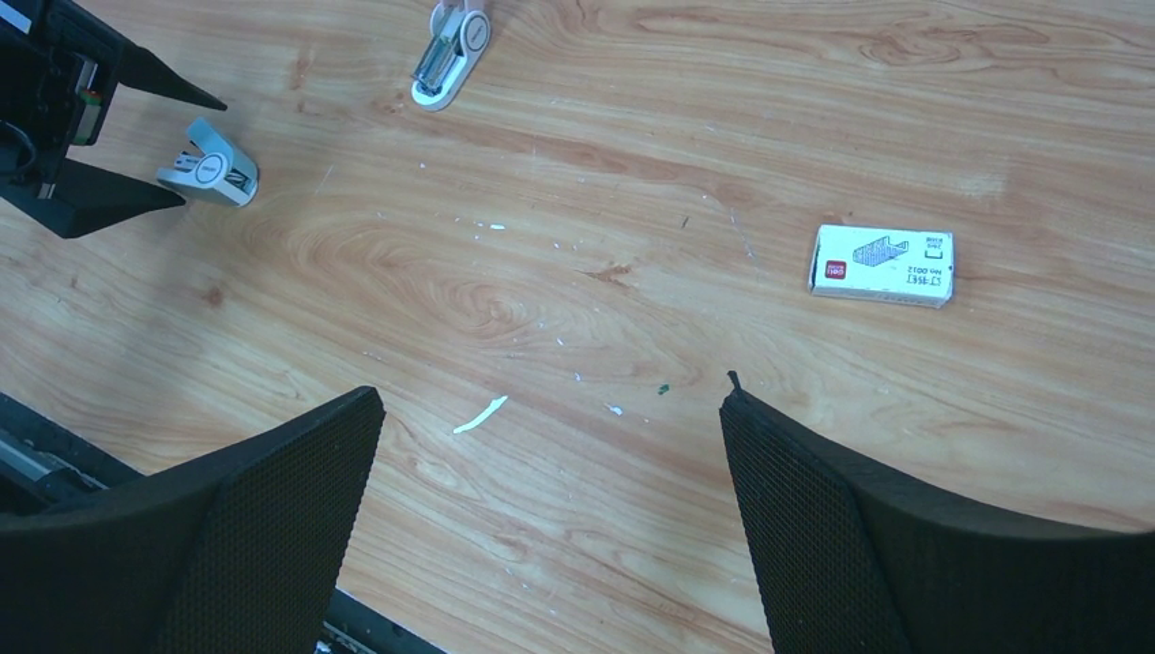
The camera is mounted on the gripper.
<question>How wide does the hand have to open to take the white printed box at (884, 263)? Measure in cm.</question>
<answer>About 3.3cm across.</answer>
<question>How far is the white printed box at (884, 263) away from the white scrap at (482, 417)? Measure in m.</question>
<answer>~0.205m</answer>
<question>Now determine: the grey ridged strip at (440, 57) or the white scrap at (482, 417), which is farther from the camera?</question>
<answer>The grey ridged strip is the more distant one.</answer>
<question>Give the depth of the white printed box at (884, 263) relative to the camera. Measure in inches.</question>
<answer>Depth: 10.1in.</answer>
